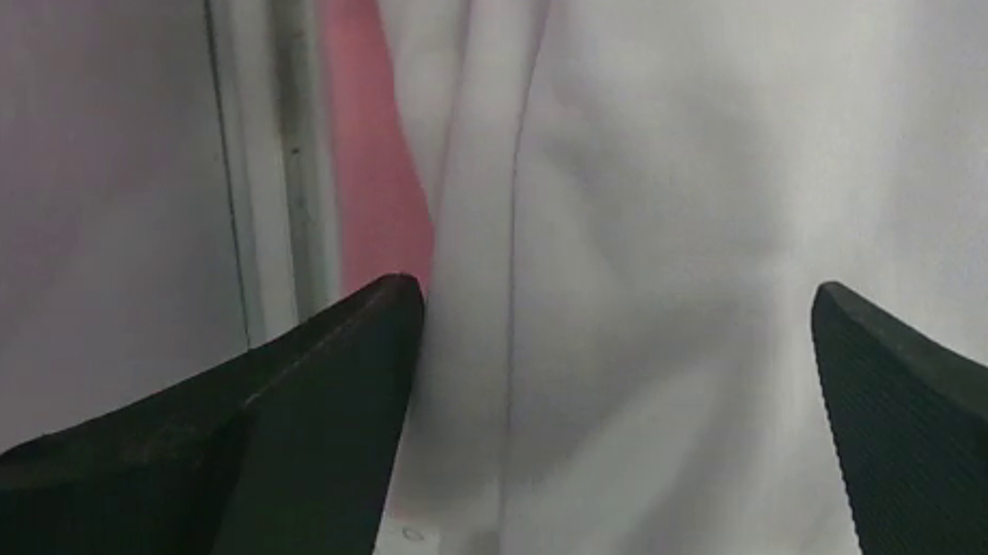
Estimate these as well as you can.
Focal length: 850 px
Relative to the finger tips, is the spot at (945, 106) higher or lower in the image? higher
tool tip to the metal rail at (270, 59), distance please 10.4 centimeters
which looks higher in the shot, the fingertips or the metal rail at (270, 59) the metal rail at (270, 59)
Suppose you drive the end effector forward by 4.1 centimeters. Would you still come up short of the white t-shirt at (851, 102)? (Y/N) N
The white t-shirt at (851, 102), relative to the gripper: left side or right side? right
